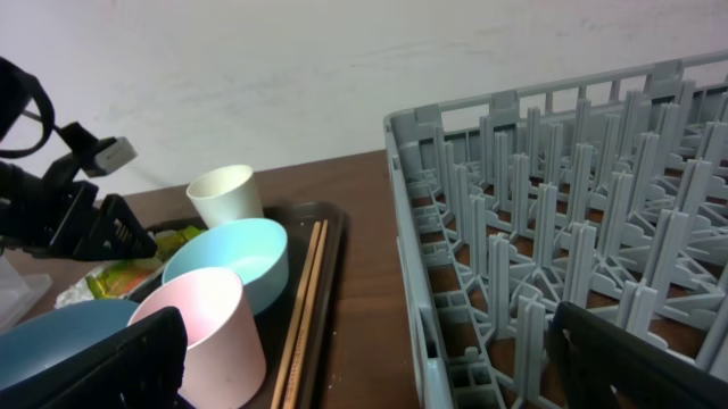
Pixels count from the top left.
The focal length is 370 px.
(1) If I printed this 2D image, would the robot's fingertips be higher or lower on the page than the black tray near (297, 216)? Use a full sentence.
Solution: The robot's fingertips are lower in the 2D image.
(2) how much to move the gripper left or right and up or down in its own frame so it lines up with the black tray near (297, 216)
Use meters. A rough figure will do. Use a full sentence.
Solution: To center the black tray near (297, 216) on the tool axis, the gripper moves 0.08 m left and 0.14 m down.
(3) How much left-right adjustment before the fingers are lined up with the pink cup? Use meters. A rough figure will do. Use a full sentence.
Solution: The sideways correction needed to align the end effector with the pink cup is 0.09 m left.
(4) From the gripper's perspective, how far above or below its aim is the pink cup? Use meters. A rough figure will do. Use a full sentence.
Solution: In the wrist view, the vertical jog that puts the tool tip in line with the pink cup is 0.12 m down.
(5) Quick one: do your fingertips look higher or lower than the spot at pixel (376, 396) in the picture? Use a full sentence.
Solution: The fingertips are higher in the picture.
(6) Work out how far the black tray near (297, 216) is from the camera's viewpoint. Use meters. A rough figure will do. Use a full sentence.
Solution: Seen from the camera, the black tray lies at a depth of 0.48 m.
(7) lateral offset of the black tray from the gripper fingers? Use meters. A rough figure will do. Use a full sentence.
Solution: The side offset from the fingertips to the black tray works out to 0.08 m left.
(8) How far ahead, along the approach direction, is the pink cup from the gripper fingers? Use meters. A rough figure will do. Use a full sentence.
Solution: To be level with the pink cup, the gripper must still advance 0.09 m.
